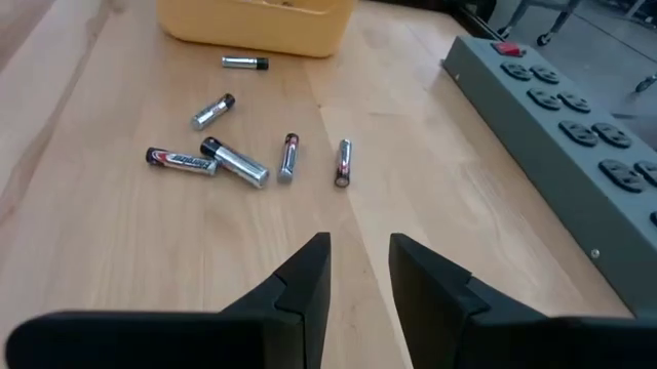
As seen in the photo, from the silver battery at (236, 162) the gripper is off to the right.
To line the yellow tray at (291, 26) up with the gripper, the robot's other arm would have to move it in this image to the right.
